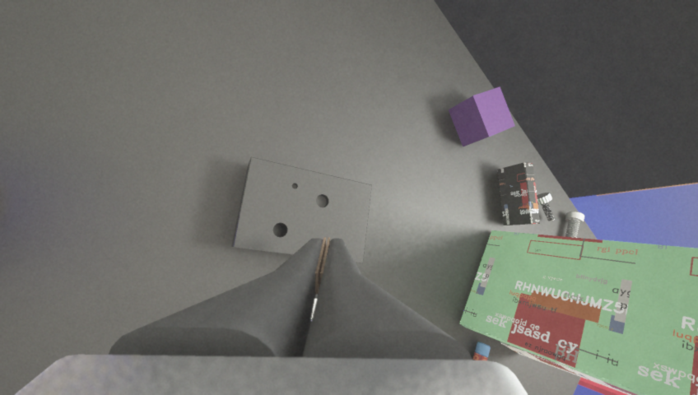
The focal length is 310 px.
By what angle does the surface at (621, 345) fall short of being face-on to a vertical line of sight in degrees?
76
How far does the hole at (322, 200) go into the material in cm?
0.6
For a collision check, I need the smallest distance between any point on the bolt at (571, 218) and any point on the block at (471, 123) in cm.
14.9
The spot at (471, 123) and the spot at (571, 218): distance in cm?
19.4
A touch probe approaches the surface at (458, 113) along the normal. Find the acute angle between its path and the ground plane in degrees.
0
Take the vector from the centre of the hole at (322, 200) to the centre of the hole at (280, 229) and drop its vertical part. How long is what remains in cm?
4.0
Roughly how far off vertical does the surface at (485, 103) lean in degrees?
90
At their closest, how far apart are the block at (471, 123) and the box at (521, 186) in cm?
4.0
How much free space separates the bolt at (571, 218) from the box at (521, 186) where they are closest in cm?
8.4
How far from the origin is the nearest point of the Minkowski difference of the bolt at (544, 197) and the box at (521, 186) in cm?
3.4
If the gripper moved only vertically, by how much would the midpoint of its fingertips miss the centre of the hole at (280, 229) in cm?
1.1
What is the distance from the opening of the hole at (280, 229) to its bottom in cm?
2.0
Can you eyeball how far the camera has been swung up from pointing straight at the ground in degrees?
24
